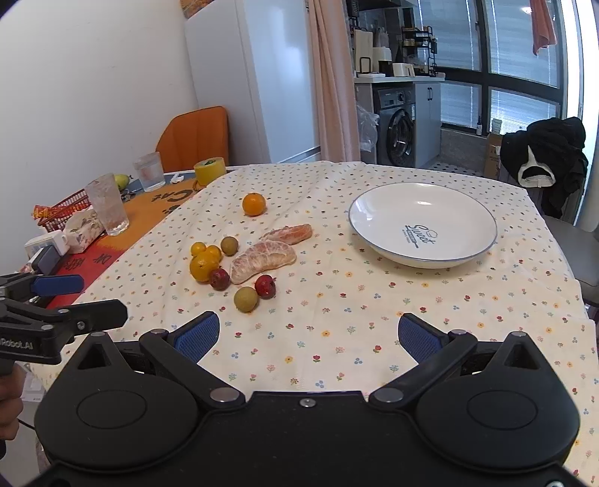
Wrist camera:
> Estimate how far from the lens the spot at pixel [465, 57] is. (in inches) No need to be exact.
75 inches
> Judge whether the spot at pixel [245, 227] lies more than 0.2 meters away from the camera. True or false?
true
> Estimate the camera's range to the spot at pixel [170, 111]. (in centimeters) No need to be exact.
121 centimeters
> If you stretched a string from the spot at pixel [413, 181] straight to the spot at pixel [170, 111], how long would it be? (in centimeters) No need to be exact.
129 centimeters
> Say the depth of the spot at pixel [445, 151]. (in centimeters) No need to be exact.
250 centimeters
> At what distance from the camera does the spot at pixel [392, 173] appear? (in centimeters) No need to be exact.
57 centimeters
